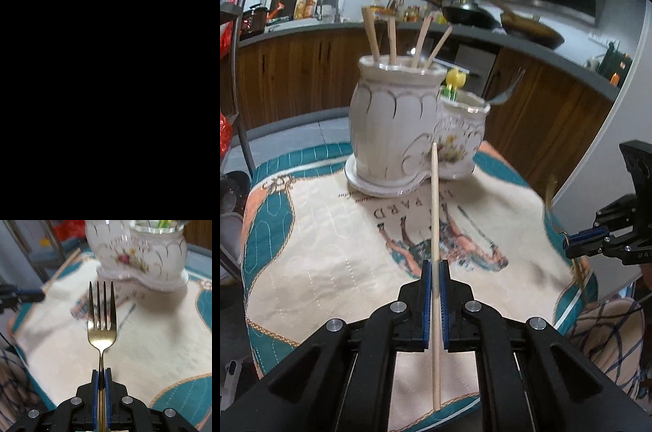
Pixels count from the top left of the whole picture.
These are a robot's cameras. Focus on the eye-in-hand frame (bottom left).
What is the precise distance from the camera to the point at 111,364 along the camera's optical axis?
17.8 cm

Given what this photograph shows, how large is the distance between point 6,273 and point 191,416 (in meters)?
0.957

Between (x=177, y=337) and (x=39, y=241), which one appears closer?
(x=177, y=337)

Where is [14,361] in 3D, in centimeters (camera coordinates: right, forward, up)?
(-27.8, 34.1, -10.1)

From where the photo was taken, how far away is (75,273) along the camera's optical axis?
33.4 centimetres

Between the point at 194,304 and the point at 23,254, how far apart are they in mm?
899

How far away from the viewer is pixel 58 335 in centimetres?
22.9

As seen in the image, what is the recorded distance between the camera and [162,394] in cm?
13.9

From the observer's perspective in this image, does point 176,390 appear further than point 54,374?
No

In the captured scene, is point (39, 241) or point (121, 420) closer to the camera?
point (121, 420)

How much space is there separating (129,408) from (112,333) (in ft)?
0.296

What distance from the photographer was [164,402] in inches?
5.22

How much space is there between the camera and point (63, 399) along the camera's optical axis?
162 mm

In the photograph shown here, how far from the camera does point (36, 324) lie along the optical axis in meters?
0.263

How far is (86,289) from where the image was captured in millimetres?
282

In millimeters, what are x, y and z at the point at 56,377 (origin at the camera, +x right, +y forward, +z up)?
(-73, 185, -74)

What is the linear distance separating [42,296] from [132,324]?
0.480 ft
